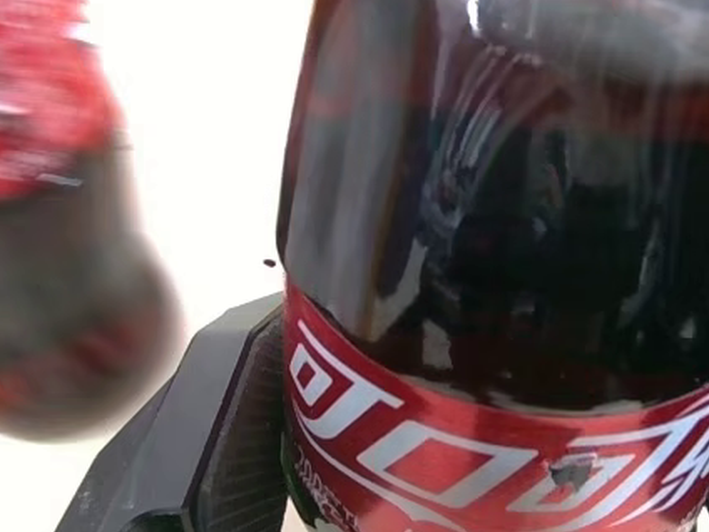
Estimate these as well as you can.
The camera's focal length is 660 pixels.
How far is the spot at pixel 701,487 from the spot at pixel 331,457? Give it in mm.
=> Straight line: 38 mm.
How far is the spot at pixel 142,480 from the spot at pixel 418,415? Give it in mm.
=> Straight line: 26 mm.
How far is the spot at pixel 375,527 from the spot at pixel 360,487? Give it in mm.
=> Straight line: 5 mm.
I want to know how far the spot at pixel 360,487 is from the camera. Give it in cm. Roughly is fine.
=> I'd say 7 cm.
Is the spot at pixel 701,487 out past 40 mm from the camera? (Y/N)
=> Y
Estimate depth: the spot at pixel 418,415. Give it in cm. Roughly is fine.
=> Maybe 6 cm.
